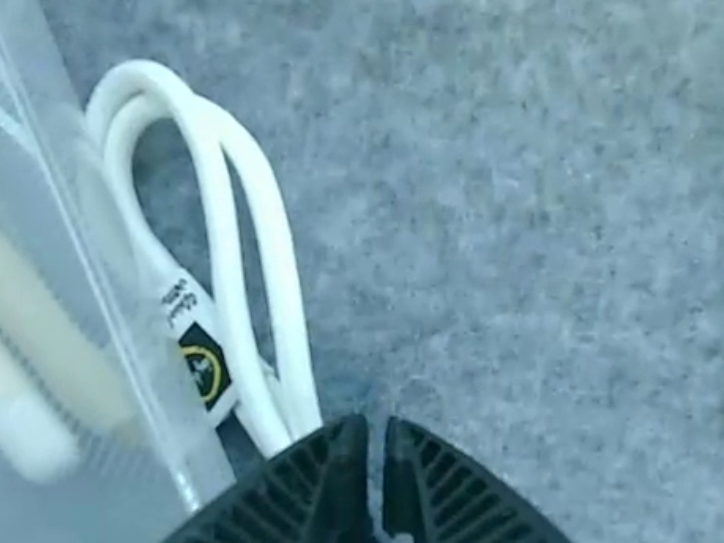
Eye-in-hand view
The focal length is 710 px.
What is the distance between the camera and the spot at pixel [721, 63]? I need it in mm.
Around 142 millimeters.
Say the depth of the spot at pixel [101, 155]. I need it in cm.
The camera is 14.9 centimeters from the spot at pixel [101, 155].
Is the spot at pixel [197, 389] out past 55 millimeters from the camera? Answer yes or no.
Yes
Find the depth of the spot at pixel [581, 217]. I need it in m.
Somewhere near 0.139 meters.
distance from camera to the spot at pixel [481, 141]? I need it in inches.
Depth: 5.7 inches.
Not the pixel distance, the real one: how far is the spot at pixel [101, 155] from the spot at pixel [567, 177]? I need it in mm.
~94 millimeters
